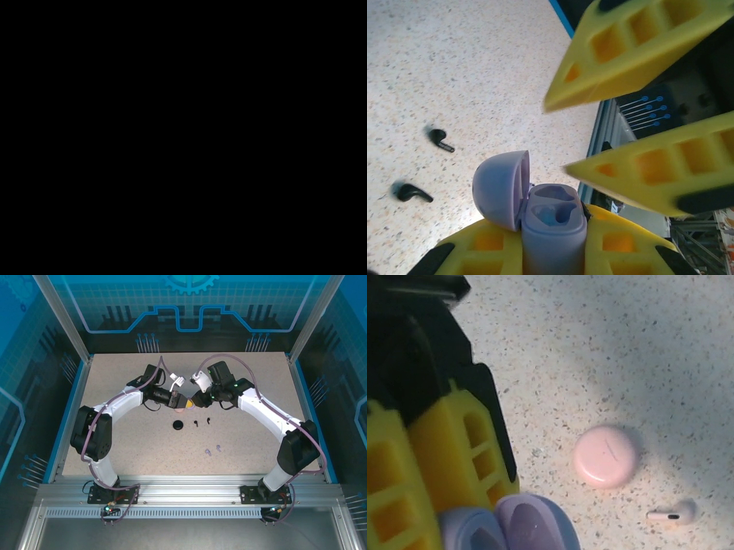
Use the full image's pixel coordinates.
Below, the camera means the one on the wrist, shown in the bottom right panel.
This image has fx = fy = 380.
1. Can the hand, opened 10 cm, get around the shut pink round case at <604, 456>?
Yes
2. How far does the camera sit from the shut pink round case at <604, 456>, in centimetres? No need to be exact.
28 cm from the camera.
